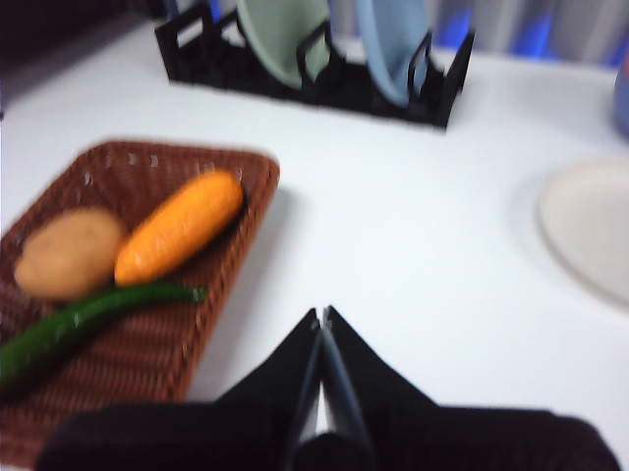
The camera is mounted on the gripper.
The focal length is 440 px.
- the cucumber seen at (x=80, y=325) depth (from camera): 30.2 cm
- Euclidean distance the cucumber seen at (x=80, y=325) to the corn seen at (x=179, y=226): 9.6 cm
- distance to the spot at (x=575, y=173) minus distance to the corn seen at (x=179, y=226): 8.5 cm
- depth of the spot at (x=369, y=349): 10.0 cm
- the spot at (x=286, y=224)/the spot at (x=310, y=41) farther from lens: The spot at (x=310, y=41)
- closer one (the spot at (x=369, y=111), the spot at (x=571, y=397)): The spot at (x=571, y=397)
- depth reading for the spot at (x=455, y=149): 49.5 cm
